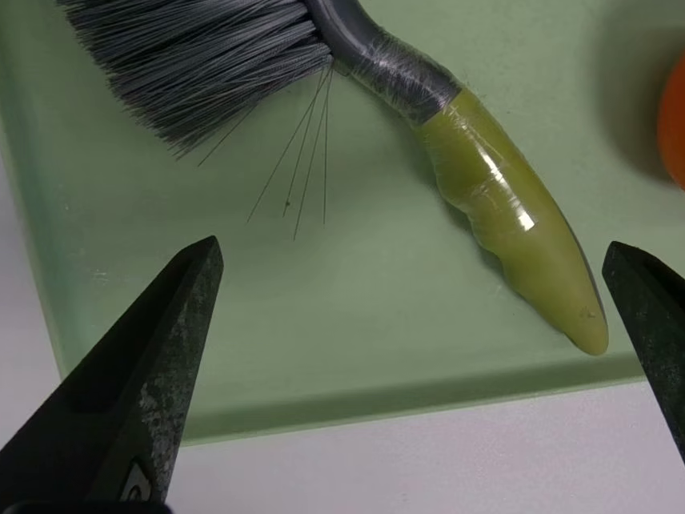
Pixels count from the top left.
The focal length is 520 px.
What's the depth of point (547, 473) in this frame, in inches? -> about 9.0 in
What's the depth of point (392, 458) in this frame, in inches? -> about 8.7 in
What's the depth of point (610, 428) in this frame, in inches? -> about 8.9 in
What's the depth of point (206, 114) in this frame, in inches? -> about 6.4 in
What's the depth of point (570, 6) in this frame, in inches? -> about 7.3 in
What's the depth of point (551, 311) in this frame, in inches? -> about 7.3 in
